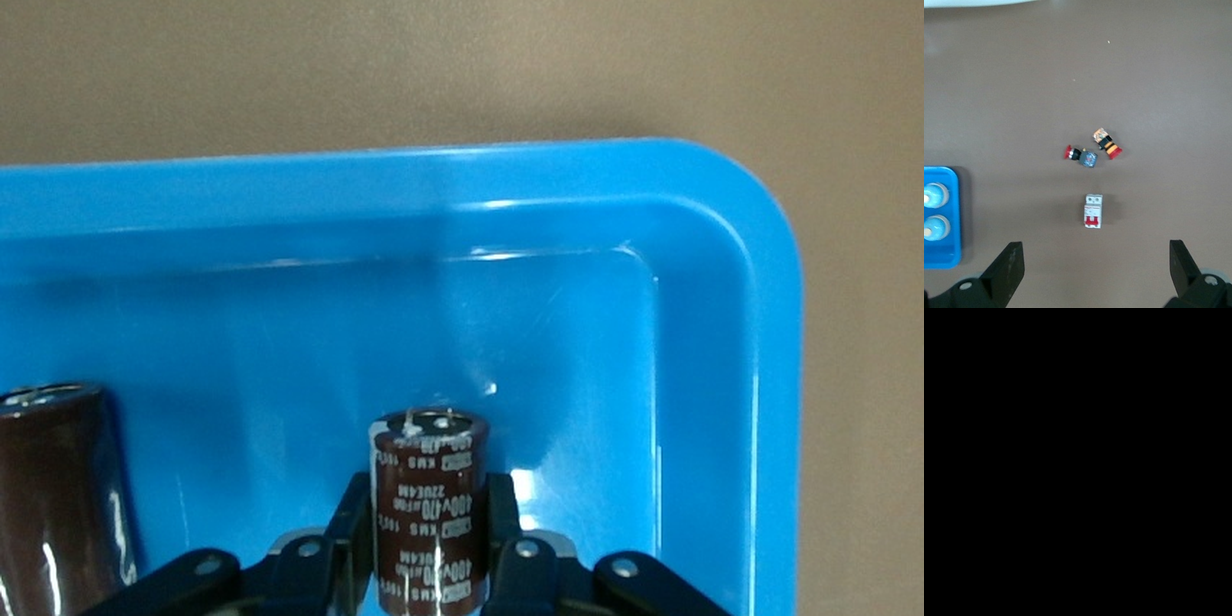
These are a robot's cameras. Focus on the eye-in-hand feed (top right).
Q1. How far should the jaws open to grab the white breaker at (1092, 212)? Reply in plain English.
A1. Around 4.2 centimetres across.

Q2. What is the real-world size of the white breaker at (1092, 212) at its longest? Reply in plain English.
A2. Looks like 7.7 centimetres.

